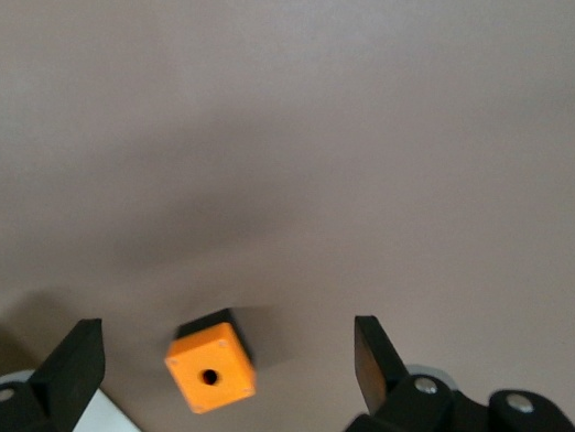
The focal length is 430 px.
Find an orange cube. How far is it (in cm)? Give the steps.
Position in the image: (212, 365)
Edges: (193, 320), (225, 406)
Size in the image = √((225 − 193)² + (406 − 320)²) = 92 px
Real size ≈ 10.2 cm
Depth = focal length × real size / size in the image = 430 × 10.2 / 92 = 47.7 cm
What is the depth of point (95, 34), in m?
0.448
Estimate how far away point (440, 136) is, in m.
0.461
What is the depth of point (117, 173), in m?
0.484
